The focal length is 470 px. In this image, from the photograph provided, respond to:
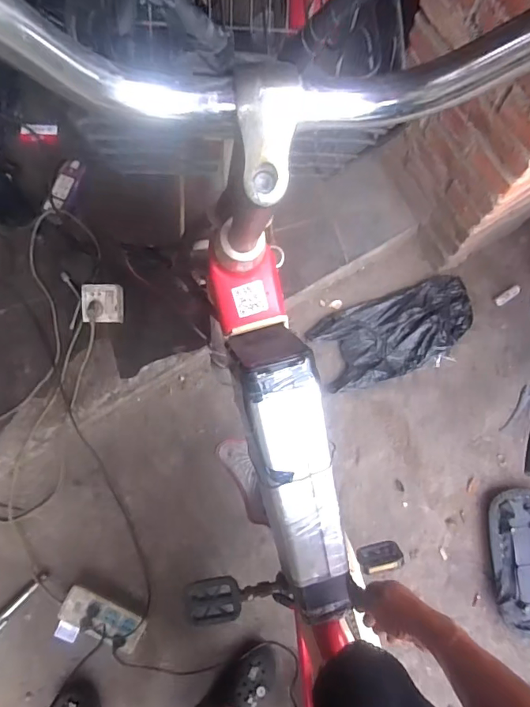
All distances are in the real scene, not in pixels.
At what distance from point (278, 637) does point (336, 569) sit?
2.013ft

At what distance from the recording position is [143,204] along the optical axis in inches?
45.66

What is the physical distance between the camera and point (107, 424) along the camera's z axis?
1112 mm

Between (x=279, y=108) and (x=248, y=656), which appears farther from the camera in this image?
(x=248, y=656)

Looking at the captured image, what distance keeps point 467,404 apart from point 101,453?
898mm

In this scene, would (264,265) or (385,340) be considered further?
(385,340)

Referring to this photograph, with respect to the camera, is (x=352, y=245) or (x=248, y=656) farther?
(x=352, y=245)

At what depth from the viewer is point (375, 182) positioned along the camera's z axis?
116.2 cm

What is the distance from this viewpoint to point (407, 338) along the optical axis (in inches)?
46.55

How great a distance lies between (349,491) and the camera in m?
1.120

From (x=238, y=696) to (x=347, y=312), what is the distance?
912mm

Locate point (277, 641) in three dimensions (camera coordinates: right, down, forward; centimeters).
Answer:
(3.1, 67.5, 102.7)

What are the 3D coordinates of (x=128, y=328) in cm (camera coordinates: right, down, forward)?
(-31.9, -5.3, 111.6)

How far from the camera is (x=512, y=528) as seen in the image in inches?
41.54

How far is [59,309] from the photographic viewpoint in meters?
1.151

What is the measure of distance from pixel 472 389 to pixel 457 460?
7.15 inches

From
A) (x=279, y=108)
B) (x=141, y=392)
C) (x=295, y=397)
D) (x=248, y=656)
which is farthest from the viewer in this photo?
(x=141, y=392)

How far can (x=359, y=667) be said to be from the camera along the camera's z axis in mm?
412

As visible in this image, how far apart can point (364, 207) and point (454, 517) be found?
76.1 cm

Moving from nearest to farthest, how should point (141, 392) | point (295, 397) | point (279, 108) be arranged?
point (279, 108) → point (295, 397) → point (141, 392)

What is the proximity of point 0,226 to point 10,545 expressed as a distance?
771 mm

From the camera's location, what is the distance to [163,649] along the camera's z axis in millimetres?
985

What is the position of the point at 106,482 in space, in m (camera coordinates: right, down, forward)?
(-0.381, 0.311, 1.093)
